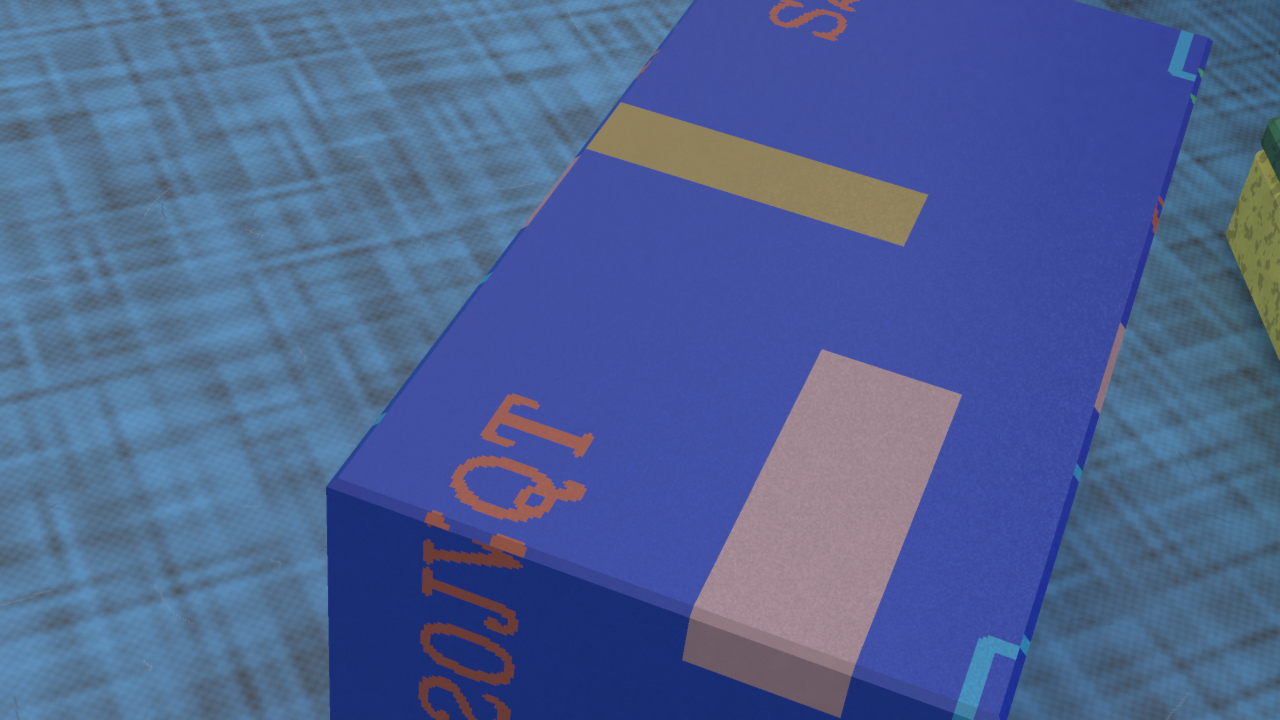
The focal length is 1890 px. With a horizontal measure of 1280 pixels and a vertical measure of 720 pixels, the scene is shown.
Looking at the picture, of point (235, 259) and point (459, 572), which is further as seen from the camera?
point (235, 259)

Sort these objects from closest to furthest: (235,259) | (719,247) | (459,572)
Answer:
(459,572) → (719,247) → (235,259)

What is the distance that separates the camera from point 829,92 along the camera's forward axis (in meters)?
0.238

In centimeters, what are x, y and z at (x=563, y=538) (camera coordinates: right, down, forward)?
(-0.7, 1.7, 17.6)

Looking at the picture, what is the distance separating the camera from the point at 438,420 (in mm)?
186

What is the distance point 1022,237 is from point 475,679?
3.23 inches

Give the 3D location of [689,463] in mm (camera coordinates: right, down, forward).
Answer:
(5, 10, 185)

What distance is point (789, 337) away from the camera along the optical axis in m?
0.201

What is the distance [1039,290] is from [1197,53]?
62 mm

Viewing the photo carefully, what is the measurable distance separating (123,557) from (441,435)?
0.328ft

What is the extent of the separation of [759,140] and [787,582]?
2.82 inches

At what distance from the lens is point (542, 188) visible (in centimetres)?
34.2

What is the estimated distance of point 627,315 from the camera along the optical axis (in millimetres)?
201

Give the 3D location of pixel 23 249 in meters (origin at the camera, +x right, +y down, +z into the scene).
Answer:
(-0.103, -0.018, 0.315)

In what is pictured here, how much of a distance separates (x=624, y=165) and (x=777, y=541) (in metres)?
0.061

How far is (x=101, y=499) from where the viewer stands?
275 millimetres

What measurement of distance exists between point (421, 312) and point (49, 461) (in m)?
0.065

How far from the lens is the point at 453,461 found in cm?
18.2

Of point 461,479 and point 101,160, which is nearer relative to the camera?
point 461,479

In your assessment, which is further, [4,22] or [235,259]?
[4,22]

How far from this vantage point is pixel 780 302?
206mm

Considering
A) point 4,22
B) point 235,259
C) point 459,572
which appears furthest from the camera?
point 4,22

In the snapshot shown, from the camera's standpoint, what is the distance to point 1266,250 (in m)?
0.330
